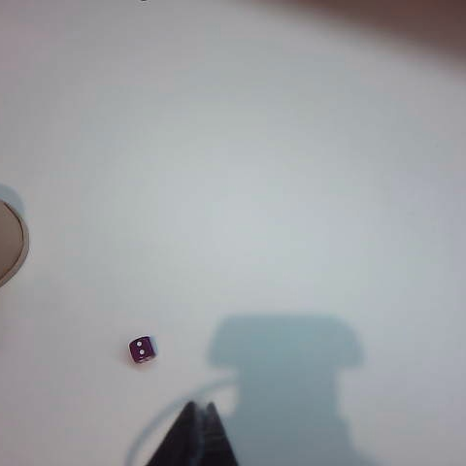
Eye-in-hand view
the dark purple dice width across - 13mm
